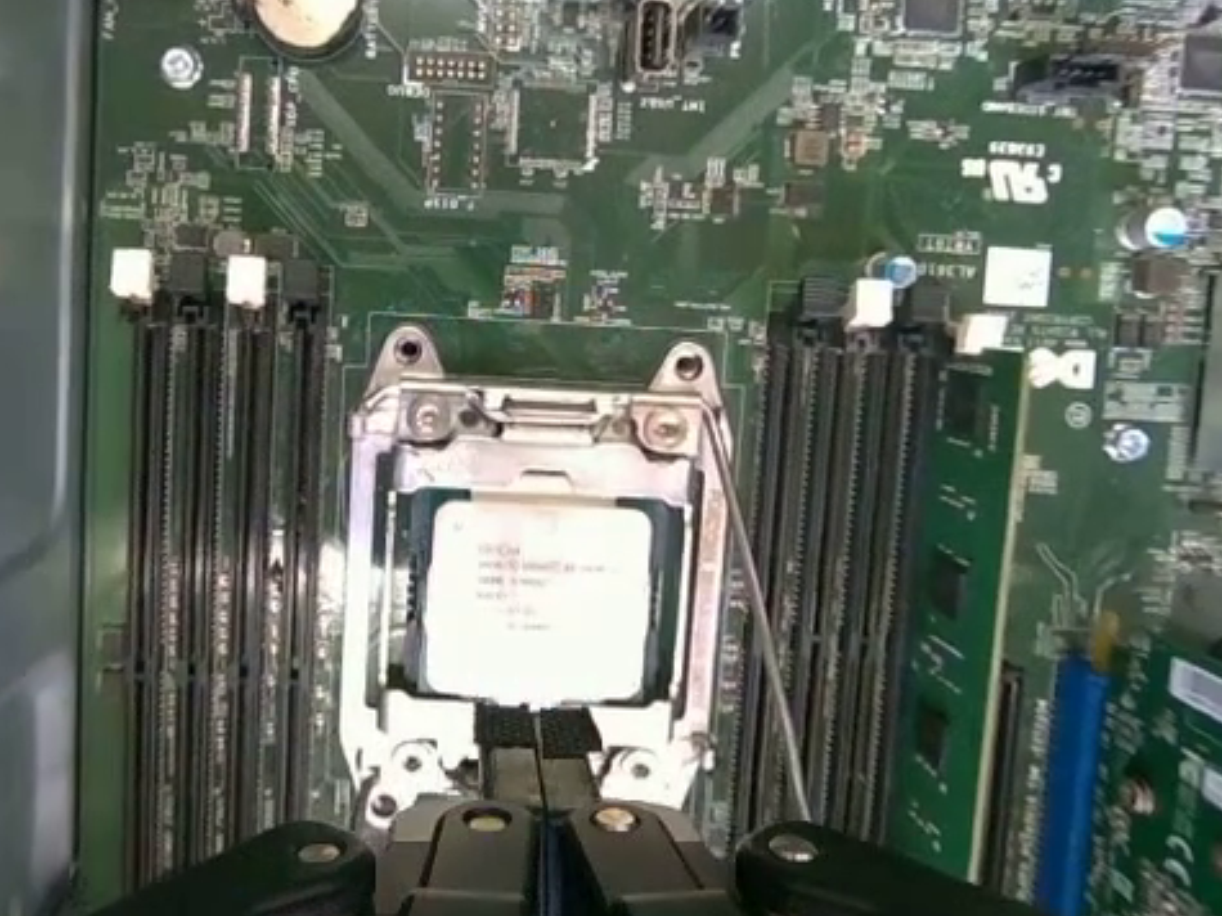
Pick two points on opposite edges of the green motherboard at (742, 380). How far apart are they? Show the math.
Actual size ≈ 22.7 cm
Edges: (91, 372), (1197, 387)
Size in the image = √((1197 − 91)² + (387 − 372)²) = 1106 px
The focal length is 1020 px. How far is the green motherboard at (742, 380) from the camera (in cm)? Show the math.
Depth = focal length × actual size ÷ size in the image = 1020 × 22.7 ÷ 1106 = 20.9 cm
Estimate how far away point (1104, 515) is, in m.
0.212
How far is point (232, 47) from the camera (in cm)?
19.8
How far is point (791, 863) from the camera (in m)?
0.102
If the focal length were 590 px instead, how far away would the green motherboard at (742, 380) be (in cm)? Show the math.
Depth = focal length × actual size ÷ size in the image = 590 × 22.7 ÷ 1106 = 12.1 cm
